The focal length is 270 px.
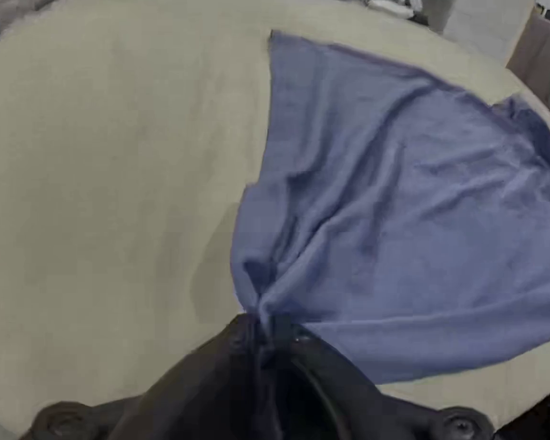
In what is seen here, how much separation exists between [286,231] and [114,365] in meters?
0.123

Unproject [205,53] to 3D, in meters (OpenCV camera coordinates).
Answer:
(-0.089, -0.215, 0.299)

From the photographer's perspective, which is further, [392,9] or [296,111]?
[392,9]

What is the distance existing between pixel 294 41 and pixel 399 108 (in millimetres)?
190

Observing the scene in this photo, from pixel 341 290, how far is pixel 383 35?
640mm

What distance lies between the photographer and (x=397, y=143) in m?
0.235

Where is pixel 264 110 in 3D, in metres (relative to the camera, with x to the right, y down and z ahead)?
(-0.009, -0.102, 0.240)

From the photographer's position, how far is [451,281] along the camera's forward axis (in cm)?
16.8

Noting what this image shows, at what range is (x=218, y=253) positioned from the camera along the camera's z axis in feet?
0.517

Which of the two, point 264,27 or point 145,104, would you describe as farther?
point 264,27

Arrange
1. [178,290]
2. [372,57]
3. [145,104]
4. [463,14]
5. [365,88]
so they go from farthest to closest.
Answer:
[463,14] → [372,57] → [365,88] → [145,104] → [178,290]

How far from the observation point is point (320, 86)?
28.1 cm

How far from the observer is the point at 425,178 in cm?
21.5

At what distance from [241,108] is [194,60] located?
12.1cm

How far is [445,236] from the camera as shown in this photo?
0.193m

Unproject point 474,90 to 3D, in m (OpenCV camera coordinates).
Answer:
(0.439, -0.270, 0.443)

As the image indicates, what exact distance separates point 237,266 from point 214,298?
2.2 cm

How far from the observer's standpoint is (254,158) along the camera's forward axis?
0.661 feet

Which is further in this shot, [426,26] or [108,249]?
[426,26]

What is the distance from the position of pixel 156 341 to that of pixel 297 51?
372 millimetres

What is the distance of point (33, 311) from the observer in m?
0.111

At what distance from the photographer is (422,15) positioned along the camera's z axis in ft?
6.654

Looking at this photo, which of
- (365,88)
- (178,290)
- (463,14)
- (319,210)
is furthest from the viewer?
(463,14)
